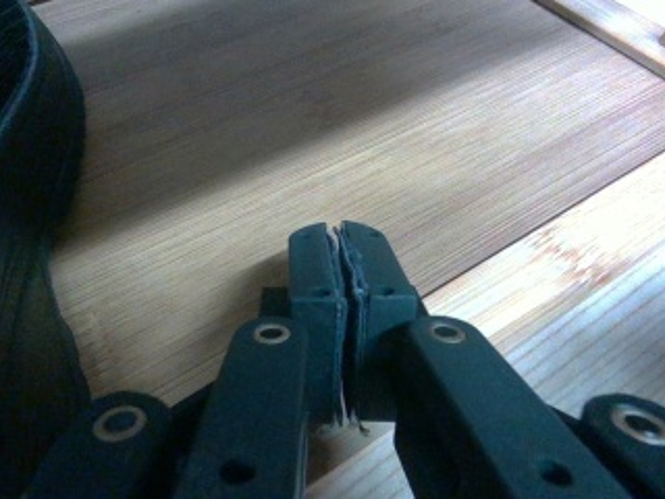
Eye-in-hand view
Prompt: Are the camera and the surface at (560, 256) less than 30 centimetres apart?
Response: Yes

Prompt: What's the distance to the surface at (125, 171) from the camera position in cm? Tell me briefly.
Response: 13.3 centimetres or so.

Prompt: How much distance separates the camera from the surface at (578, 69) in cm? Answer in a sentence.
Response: I'd say 16.9 centimetres.

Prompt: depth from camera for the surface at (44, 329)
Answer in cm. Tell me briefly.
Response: 8.6 centimetres or so.

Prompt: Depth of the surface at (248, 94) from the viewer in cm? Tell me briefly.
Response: 15.4 centimetres.

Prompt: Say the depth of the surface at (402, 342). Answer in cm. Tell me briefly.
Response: Around 7.4 centimetres.

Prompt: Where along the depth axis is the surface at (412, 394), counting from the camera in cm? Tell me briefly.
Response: About 7.0 centimetres.

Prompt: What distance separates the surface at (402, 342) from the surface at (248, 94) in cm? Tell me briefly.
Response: About 11.3 centimetres, straight-line.

